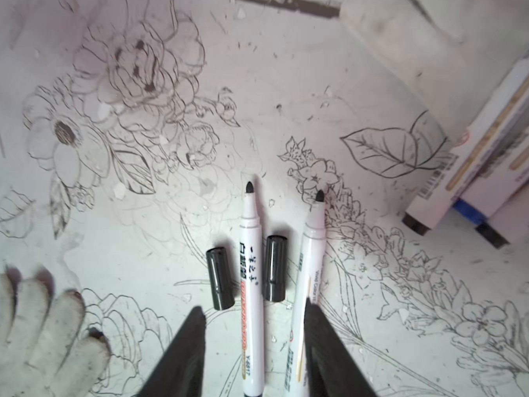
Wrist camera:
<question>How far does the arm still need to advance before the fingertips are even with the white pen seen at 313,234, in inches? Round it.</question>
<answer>It's 2 inches.</answer>
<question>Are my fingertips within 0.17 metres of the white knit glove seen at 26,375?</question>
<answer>No.</answer>
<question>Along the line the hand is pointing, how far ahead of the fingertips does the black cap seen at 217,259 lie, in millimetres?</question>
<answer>Around 62 millimetres forward.</answer>
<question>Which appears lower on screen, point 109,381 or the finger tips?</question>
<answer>Point 109,381 is lower in the picture.</answer>
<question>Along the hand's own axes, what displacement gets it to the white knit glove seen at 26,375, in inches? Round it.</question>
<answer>You'd move 8 inches left, 6 inches down and 3 inches forward.</answer>
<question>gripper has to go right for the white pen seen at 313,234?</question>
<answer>Yes.</answer>
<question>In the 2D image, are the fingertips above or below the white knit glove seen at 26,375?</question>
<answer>In the 2D image, the fingertips are above the white knit glove seen at 26,375.</answer>
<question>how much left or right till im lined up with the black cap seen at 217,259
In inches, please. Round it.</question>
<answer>1 inch left.</answer>
